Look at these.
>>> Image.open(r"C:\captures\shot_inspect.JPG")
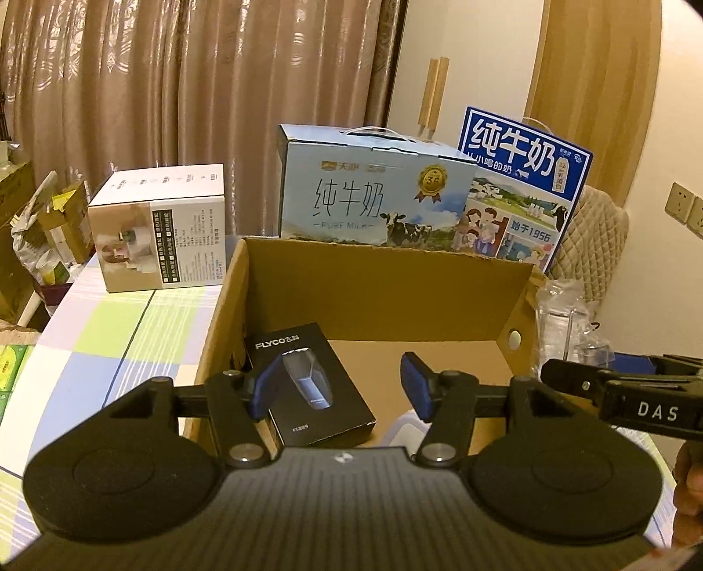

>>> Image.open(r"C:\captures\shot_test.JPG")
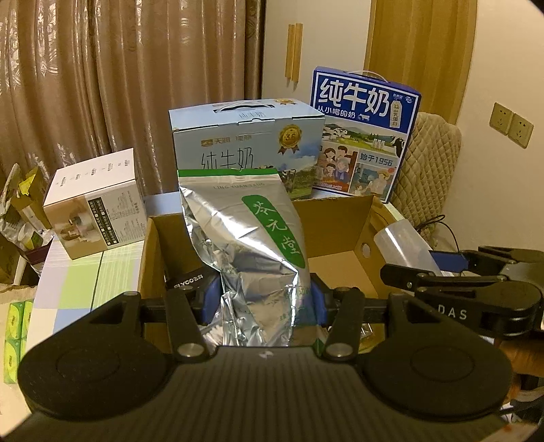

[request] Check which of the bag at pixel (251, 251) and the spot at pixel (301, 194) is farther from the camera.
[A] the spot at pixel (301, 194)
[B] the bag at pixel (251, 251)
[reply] [A] the spot at pixel (301, 194)
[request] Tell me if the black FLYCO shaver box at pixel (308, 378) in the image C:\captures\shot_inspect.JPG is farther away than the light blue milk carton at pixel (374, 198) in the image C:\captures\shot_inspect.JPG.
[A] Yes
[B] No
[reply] [B] No
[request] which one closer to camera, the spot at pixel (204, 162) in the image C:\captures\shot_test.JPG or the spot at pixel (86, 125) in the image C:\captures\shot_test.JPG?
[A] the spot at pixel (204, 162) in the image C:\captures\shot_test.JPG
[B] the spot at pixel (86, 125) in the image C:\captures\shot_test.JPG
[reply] [A] the spot at pixel (204, 162) in the image C:\captures\shot_test.JPG
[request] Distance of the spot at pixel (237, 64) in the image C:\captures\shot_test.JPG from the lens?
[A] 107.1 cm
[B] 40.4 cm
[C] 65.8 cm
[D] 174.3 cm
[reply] [A] 107.1 cm
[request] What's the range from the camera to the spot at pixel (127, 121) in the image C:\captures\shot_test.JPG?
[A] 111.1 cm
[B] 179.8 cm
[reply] [A] 111.1 cm
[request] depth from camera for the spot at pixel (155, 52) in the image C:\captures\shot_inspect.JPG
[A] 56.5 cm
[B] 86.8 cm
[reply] [B] 86.8 cm
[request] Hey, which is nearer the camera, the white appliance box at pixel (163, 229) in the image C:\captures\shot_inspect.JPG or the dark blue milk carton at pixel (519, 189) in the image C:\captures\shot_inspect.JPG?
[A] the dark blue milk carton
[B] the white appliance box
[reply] [B] the white appliance box
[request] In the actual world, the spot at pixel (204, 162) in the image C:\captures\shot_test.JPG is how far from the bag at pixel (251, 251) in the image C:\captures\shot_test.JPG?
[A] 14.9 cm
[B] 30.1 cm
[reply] [B] 30.1 cm
